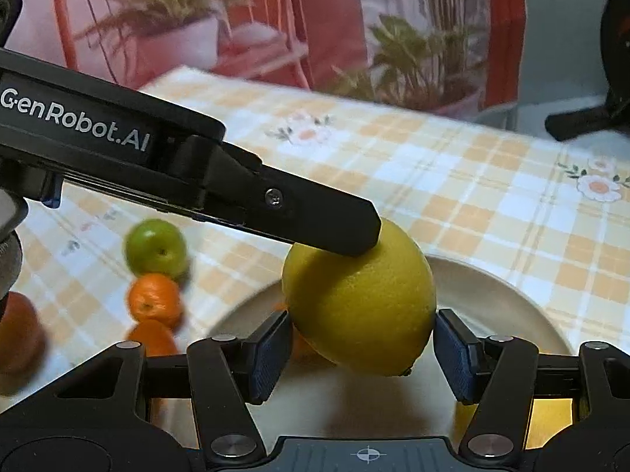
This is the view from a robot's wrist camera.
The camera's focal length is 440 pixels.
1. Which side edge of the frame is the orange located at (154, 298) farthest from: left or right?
right
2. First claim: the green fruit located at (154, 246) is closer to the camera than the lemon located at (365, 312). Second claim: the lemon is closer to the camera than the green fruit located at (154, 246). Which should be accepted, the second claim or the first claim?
the second claim
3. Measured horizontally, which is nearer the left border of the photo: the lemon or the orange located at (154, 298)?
the orange
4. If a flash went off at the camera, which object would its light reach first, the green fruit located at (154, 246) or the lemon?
the lemon
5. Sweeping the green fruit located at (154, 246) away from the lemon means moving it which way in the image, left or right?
left
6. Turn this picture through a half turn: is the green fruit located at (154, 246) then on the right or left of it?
right
